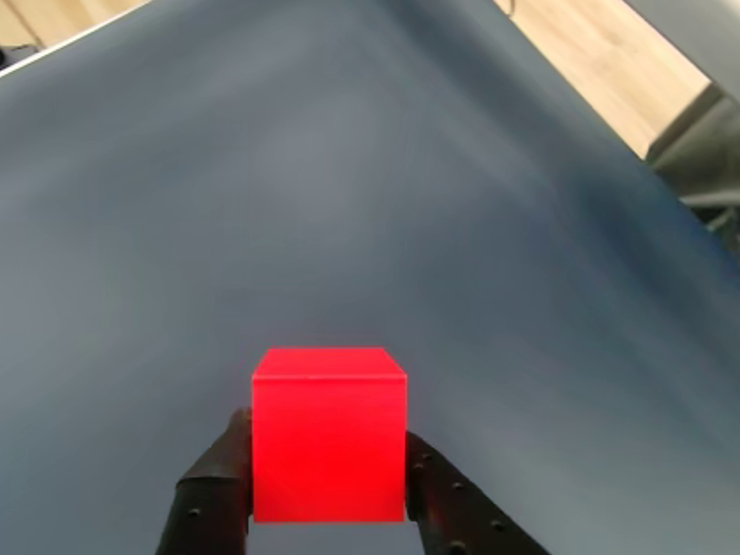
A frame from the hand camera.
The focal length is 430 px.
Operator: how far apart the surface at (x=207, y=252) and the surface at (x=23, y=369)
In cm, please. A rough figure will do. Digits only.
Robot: 11
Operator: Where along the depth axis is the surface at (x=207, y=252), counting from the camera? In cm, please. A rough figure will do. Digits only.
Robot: 21
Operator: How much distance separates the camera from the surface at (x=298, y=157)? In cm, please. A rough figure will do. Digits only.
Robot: 23
